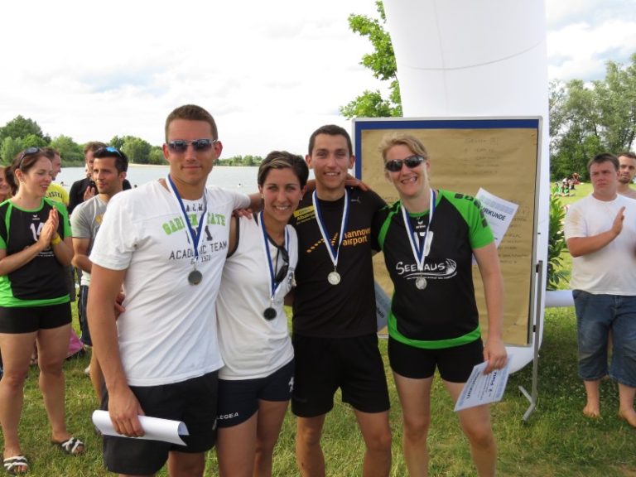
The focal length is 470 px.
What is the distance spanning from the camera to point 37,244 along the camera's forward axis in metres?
3.05

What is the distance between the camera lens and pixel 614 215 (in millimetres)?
3846

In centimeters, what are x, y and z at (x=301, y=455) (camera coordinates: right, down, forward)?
(-9, 119, 259)

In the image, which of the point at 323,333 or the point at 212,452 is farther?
the point at 212,452

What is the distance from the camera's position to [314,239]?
2402 mm

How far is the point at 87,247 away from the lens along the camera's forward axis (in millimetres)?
3270

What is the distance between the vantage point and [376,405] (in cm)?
243

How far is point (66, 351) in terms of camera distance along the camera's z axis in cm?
329

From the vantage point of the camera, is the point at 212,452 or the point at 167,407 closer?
the point at 167,407

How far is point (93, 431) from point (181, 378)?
2.39 m

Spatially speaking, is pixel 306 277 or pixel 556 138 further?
pixel 556 138

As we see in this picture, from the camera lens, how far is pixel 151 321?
5.96 feet

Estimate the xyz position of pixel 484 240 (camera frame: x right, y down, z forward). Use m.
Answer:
(0.84, 0.01, 2.38)

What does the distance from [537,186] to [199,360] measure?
10.1 feet

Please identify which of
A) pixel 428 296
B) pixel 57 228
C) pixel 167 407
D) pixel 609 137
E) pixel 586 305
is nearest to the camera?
pixel 167 407

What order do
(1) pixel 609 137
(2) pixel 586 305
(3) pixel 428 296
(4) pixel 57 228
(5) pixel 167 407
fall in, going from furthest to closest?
(1) pixel 609 137 → (2) pixel 586 305 → (4) pixel 57 228 → (3) pixel 428 296 → (5) pixel 167 407

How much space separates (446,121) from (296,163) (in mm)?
2082

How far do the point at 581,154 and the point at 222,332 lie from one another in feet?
177

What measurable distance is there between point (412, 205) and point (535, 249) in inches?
78.7

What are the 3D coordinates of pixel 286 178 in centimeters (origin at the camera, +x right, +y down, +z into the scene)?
(-14, -27, 214)

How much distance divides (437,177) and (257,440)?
264cm

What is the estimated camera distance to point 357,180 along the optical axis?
8.49 feet

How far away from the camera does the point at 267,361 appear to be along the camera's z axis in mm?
2084
